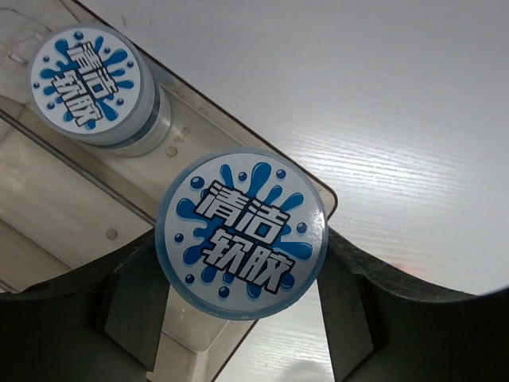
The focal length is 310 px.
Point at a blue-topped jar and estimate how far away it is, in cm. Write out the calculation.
Position in the image: (94, 91)
Endpoints: (77, 139), (127, 39)
Apparent span = √((127 - 77)² + (139 - 39)²) = 112 px
Physical span ≈ 6.1 cm
Distance = focal length × physical span / apparent span = 310 × 6.1 / 112 = 16.9 cm
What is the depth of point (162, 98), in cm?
20.5
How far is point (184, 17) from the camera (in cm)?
24.1
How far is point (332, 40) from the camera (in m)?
0.247
